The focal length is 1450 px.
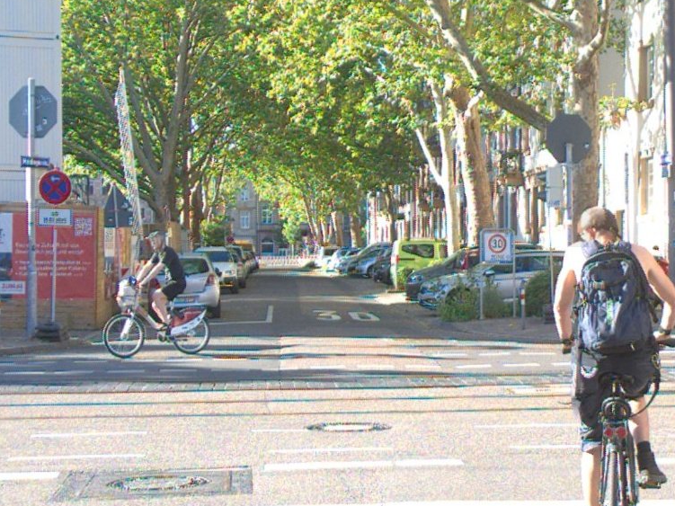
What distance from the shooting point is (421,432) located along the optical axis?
1271 centimetres

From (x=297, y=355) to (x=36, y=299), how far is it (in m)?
5.82

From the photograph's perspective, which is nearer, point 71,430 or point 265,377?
point 71,430

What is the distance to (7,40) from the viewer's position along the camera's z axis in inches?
1288

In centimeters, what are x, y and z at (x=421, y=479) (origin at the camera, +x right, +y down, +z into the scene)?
(59, 150, 1010)

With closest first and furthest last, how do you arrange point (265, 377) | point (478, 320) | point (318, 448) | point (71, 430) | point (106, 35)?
point (318, 448) < point (71, 430) < point (265, 377) < point (478, 320) < point (106, 35)

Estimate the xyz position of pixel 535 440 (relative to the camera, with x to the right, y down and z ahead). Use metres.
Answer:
(1.66, 1.51, 12.10)

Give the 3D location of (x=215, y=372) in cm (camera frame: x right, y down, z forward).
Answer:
(-168, 158, 2034)

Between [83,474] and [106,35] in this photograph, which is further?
[106,35]

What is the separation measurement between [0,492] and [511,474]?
11.5 feet

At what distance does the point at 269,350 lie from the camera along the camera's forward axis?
24603mm

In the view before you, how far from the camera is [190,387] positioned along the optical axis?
18177mm

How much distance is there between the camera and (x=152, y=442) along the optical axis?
40.5 ft

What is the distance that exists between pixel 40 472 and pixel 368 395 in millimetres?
6185

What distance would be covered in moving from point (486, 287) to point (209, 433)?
22411mm

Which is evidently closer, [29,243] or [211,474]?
[211,474]

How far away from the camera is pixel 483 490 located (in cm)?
964

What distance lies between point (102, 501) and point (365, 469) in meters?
2.07

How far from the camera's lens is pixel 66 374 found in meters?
20.3

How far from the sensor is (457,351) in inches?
936

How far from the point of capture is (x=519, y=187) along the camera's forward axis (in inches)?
2544

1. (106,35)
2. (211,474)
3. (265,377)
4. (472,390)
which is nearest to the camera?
(211,474)

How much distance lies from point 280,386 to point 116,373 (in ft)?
10.3
